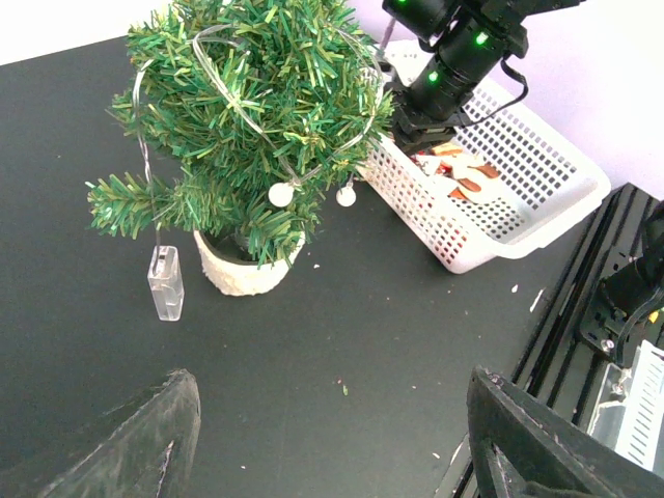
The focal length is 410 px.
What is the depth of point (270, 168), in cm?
23.9
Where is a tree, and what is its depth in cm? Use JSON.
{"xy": [292, 67], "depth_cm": 23.0}
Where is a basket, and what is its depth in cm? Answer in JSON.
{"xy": [554, 186], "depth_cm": 56.1}
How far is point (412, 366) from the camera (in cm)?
41.6
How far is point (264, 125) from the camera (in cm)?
22.2
